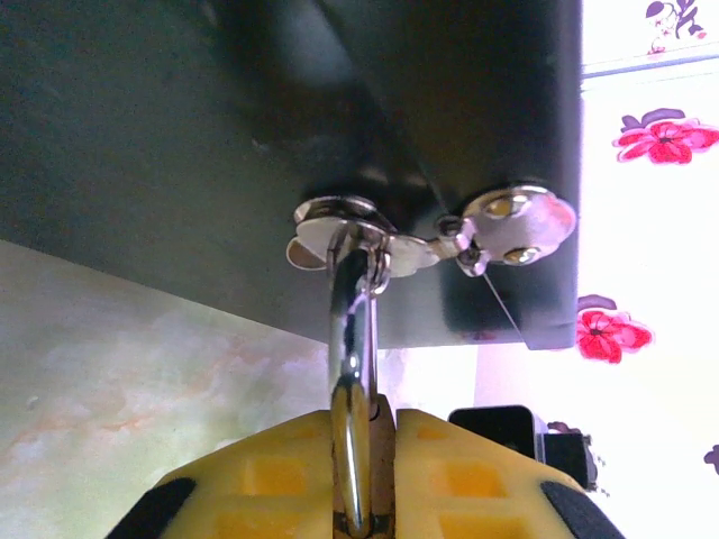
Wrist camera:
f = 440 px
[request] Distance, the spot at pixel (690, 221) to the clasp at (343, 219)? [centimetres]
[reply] 63.4 cm.
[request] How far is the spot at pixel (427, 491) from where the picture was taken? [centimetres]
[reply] 6.2 cm.
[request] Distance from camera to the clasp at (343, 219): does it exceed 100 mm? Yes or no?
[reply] No.
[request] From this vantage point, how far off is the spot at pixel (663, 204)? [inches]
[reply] 22.2 in.
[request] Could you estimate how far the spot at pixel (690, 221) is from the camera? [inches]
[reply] 21.5 in.
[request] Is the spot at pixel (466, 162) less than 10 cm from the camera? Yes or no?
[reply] Yes.
